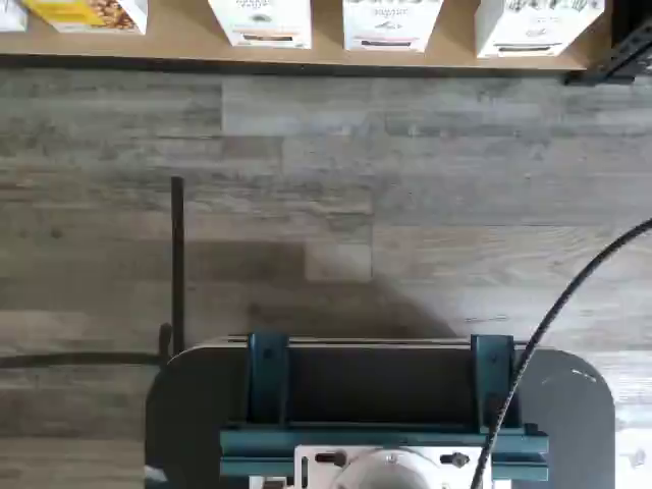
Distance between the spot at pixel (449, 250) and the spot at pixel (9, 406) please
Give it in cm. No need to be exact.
78
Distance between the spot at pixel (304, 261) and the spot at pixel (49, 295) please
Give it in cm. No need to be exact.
43
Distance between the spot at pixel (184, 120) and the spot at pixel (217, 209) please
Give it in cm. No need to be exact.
15
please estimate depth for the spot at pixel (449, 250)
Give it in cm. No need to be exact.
99
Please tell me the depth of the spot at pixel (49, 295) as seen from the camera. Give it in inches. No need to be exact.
40
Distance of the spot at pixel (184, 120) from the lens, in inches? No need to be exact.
39
